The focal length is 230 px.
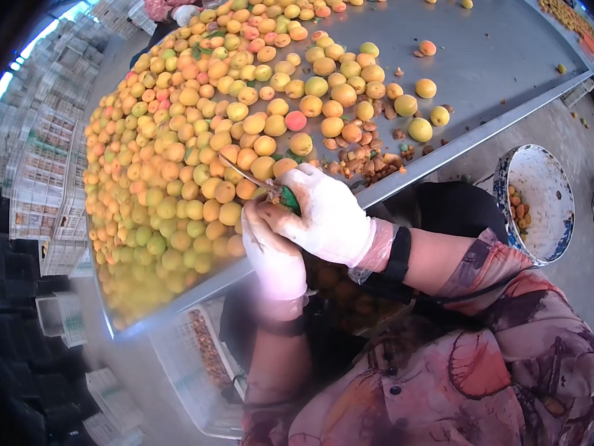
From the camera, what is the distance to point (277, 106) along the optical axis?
403mm

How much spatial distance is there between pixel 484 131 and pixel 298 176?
1.155ft

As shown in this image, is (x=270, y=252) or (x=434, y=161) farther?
(x=434, y=161)

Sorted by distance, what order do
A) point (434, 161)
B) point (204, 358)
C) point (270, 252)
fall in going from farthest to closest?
point (204, 358), point (434, 161), point (270, 252)

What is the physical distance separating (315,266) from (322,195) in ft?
1.105

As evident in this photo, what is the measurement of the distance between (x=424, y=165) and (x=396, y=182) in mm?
56

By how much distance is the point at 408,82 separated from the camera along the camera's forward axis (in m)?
0.375

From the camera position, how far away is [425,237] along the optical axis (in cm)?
22.6

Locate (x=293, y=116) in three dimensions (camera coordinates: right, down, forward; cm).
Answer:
(-0.9, -19.8, 39.5)

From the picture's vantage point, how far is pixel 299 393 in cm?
25.7

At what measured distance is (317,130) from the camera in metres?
0.430

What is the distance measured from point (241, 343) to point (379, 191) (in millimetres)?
333

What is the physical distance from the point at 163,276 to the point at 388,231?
42.0 centimetres

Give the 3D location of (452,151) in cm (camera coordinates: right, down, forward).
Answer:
(24.5, -11.8, 29.0)

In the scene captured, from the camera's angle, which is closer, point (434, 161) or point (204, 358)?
point (434, 161)

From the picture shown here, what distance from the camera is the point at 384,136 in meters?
0.373

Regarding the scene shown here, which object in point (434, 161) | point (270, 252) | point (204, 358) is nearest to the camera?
point (270, 252)

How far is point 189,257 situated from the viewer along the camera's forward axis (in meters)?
0.411

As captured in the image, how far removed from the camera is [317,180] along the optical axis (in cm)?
23.3

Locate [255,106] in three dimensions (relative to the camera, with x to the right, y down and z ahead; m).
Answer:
(-0.097, -0.261, 0.462)

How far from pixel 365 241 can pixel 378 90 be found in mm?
310

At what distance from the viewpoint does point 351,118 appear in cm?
39.1
